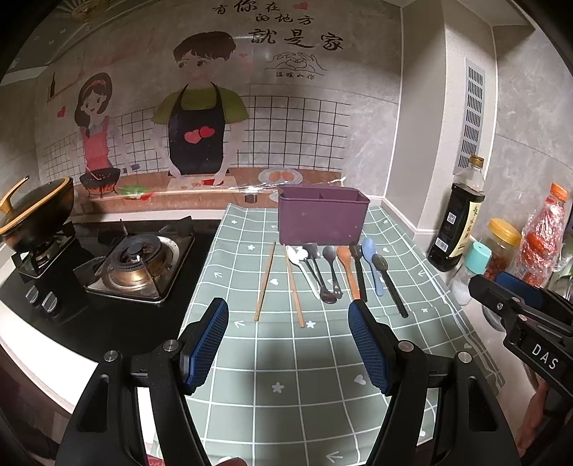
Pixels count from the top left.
Estimate the camera's range to pixel x=357, y=322. 3.9 inches.
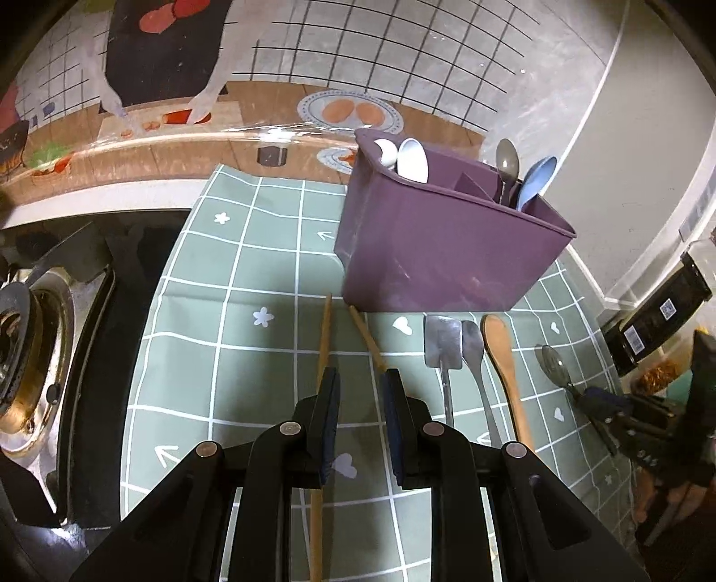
Estimate the camera's range to pixel x=196, y=413. 4.8 inches.
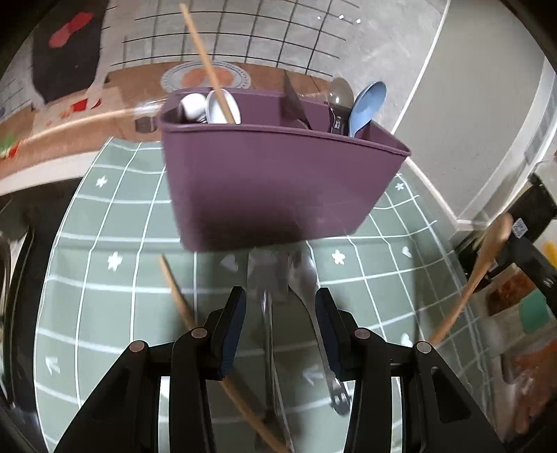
Estimate the camera's range to pixel x=356, y=254. 8.0 inches.
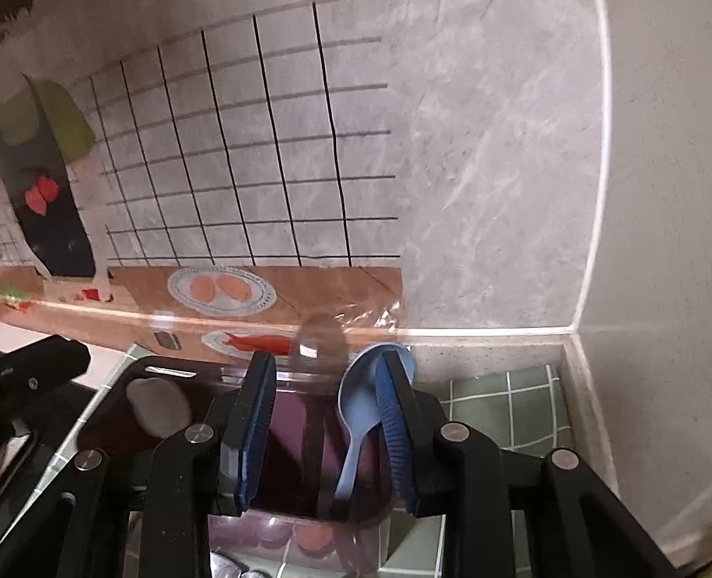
Estimate the camera's range to pixel x=251, y=181. 10.2 inches.
